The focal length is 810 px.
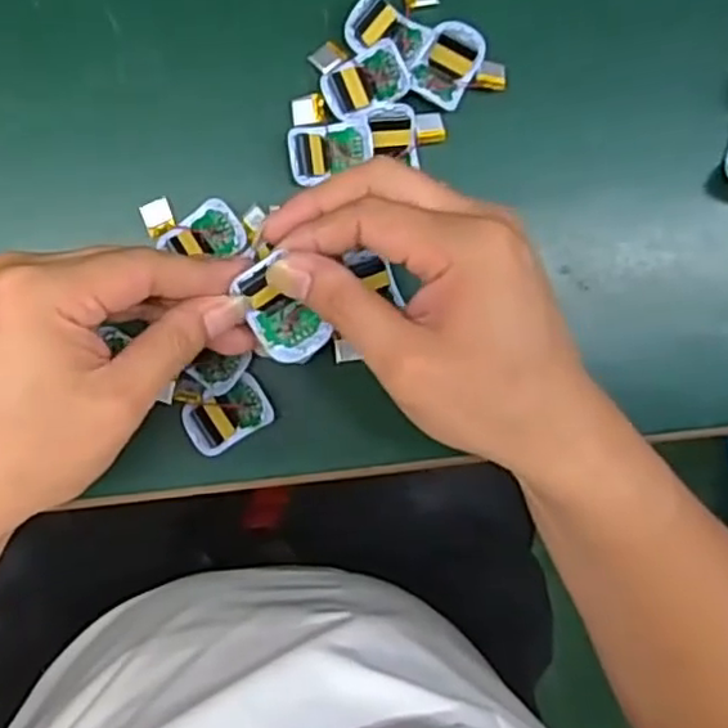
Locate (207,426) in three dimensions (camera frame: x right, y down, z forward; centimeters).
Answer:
(-8.1, 3.0, 40.3)

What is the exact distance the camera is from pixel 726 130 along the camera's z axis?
18.18 inches

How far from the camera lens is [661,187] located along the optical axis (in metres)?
0.454

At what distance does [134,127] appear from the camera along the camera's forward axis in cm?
39.9

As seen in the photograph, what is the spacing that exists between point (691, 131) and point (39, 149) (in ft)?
1.138

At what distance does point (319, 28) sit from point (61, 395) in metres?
0.248

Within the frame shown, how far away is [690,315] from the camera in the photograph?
17.95 inches

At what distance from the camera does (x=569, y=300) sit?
1.478 feet

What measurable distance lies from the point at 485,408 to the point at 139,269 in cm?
13.3

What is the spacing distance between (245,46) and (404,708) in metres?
0.327

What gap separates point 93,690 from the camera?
1.328 feet

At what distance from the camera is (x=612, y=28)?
448 mm

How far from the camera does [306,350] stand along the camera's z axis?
12.72 inches

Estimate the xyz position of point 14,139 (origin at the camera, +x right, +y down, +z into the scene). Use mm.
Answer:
(-183, -117, 390)

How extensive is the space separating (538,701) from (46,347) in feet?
1.663

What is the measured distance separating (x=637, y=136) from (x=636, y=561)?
0.760 feet

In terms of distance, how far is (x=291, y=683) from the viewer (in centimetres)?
36.7

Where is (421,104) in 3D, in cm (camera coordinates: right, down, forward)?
(2.7, -13.6, 42.0)
